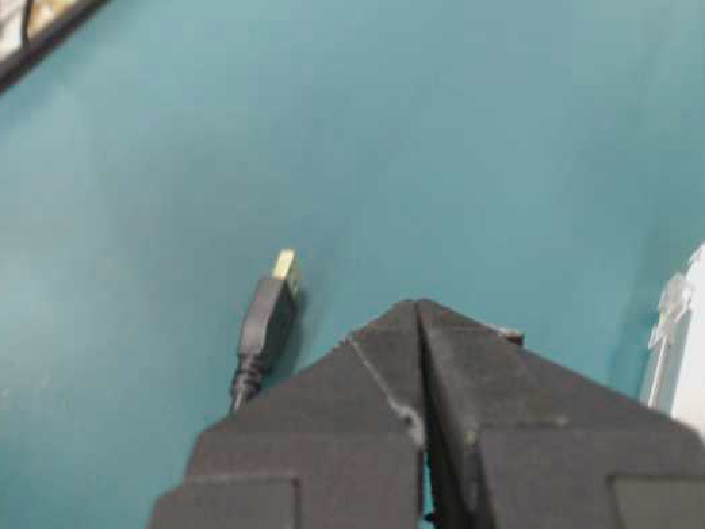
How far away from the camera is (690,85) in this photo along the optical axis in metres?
0.375

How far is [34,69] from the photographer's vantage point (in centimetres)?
30.5

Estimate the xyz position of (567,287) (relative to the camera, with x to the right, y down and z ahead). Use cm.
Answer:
(7.3, 0.8, 29.5)

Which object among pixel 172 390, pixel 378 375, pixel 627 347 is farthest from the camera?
pixel 627 347

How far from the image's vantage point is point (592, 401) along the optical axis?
9.7 centimetres

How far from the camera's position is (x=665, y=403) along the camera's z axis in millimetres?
252

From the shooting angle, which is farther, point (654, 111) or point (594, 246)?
point (654, 111)

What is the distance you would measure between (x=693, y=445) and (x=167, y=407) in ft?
0.583

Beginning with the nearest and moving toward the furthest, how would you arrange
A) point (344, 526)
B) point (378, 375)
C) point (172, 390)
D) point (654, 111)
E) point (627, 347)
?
point (344, 526)
point (378, 375)
point (172, 390)
point (627, 347)
point (654, 111)

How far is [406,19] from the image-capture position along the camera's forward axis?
363 mm

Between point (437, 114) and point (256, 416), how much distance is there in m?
0.254

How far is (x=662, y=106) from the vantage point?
1.191 ft

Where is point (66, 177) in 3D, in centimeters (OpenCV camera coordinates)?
(-9.0, -2.7, 28.1)

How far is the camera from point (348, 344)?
121 millimetres

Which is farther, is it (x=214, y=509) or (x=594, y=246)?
(x=594, y=246)

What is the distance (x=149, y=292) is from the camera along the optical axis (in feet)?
0.856

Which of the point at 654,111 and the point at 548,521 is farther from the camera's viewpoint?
the point at 654,111

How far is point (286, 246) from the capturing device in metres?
0.281

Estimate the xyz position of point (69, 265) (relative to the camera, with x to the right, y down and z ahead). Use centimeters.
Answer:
(-8.3, 0.0, 26.1)

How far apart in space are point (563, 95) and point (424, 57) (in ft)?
0.191

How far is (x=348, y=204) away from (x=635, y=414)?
0.691 ft

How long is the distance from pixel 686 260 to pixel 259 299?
167 millimetres

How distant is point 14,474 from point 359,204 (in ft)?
0.452
